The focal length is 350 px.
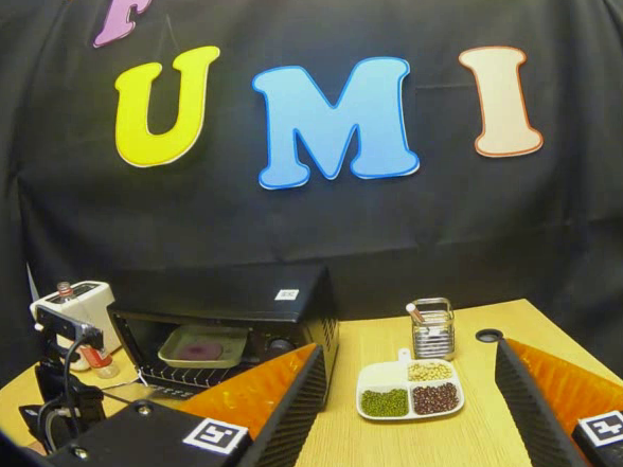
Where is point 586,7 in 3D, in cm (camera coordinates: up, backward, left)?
(68.9, -46.7, -67.2)

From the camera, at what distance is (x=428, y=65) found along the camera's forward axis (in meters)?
0.603

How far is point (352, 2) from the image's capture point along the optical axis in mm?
609

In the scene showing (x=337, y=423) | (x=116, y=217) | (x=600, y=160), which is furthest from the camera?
(x=116, y=217)

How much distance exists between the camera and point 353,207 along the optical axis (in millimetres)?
679

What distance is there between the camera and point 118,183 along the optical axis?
0.780 metres

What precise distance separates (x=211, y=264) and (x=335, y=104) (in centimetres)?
48.5

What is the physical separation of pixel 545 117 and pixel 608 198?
26.7 cm

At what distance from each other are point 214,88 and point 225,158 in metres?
0.189

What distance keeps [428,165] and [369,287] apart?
0.314m

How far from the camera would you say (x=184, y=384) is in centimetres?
45.9

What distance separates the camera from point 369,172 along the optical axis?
658 millimetres

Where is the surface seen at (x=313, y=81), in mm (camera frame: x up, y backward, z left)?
(361, -651, 13)

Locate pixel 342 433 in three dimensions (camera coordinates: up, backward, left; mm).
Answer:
(-306, -382, -20)

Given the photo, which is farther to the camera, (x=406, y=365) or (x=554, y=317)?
(x=554, y=317)

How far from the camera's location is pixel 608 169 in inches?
20.79

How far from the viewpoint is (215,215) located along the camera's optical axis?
74.0 centimetres

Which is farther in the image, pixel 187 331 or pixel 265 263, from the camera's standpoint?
pixel 265 263

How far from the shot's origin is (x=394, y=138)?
2.094 feet

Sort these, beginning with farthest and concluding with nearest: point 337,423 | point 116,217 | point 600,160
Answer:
1. point 116,217
2. point 600,160
3. point 337,423

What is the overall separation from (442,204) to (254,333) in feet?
1.510

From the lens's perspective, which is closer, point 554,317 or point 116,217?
point 554,317

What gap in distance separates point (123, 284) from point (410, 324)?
59.0 cm
